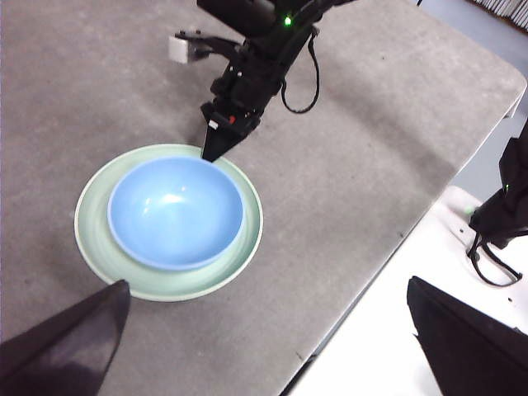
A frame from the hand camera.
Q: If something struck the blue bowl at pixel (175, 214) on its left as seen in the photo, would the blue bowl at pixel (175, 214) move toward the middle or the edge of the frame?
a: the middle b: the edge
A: a
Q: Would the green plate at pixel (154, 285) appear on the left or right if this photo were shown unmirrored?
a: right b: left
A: b
